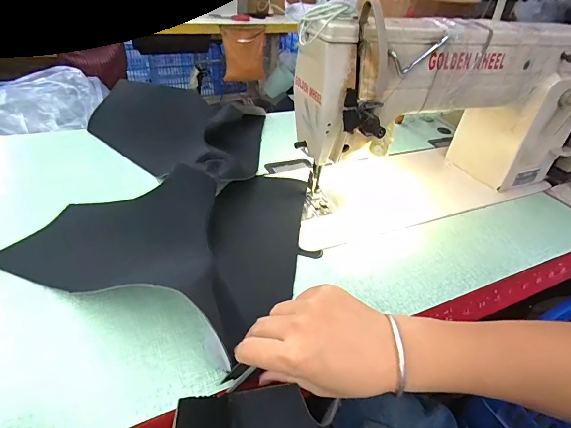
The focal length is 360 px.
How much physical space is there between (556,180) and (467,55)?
0.330 metres

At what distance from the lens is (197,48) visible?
1477 mm

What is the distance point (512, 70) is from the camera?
1.402 feet

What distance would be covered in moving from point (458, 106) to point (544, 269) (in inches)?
9.07

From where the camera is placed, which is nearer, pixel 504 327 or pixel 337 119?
pixel 504 327

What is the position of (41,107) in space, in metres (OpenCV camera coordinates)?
(-0.647, -0.283, 1.003)

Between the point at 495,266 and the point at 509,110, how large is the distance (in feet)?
0.753

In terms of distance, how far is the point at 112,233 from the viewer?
417mm

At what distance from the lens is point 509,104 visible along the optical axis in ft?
1.519

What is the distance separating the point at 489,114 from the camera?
1.707ft

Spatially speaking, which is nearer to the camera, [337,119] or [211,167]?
[337,119]

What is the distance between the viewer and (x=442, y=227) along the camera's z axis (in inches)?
18.66

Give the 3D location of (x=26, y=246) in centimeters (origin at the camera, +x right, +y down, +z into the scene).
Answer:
(-26.4, 3.3, 38.5)

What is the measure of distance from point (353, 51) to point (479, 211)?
30.2 centimetres

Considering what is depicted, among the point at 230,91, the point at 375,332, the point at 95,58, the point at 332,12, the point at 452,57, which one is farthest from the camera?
the point at 230,91

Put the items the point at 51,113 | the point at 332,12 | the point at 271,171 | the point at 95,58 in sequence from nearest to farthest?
the point at 332,12, the point at 271,171, the point at 51,113, the point at 95,58

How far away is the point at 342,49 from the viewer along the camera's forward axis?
352 millimetres

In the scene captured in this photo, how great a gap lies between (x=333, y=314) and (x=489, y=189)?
0.429 meters

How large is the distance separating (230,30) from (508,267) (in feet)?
4.144

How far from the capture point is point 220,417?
10.54 inches

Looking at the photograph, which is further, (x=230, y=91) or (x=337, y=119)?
(x=230, y=91)

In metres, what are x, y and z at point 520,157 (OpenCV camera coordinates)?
(0.349, -0.084, 0.515)

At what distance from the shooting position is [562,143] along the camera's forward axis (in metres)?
0.527
